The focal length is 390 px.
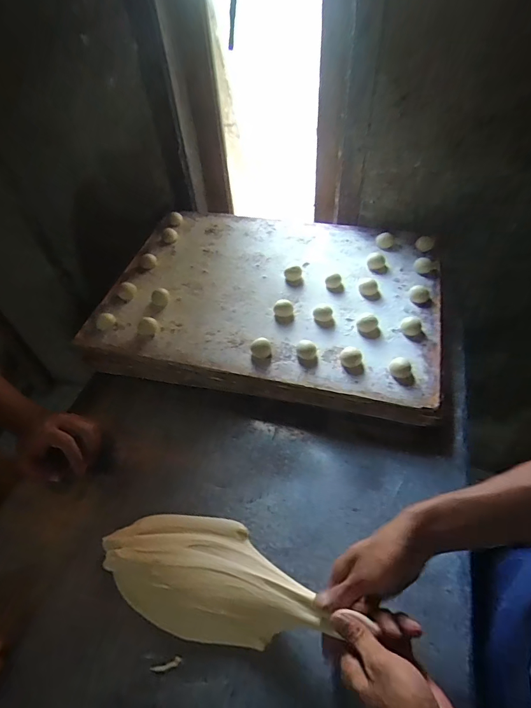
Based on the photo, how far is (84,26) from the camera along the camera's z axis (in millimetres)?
767

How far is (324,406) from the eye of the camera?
62.3 centimetres

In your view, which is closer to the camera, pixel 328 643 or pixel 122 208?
pixel 328 643

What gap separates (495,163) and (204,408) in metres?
0.717

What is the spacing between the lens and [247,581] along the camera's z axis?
449mm

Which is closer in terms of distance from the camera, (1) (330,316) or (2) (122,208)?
(1) (330,316)

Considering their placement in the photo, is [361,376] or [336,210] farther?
[336,210]

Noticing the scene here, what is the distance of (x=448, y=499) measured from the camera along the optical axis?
40.7cm

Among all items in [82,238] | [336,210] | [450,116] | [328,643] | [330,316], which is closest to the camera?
[328,643]

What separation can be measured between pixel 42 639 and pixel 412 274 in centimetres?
77.0

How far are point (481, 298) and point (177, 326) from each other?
698 mm

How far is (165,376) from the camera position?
2.213ft

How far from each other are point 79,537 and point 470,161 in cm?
92.8

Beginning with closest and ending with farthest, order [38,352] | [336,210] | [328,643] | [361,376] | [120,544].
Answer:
[328,643] < [120,544] < [361,376] < [336,210] < [38,352]

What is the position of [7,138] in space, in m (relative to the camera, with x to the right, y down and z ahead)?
(-0.647, -0.541, 0.982)

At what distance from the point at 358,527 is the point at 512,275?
2.251 ft

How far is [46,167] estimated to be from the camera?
101.9 cm

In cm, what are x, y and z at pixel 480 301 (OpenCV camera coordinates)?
(50.3, -12.2, 91.9)

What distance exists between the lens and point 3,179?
3.527 feet

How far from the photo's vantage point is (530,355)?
41.41 inches

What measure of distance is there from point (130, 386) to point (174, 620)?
0.375m

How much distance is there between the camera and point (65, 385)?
185.7 centimetres

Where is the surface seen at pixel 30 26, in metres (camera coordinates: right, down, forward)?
(-0.476, -0.663, 0.790)
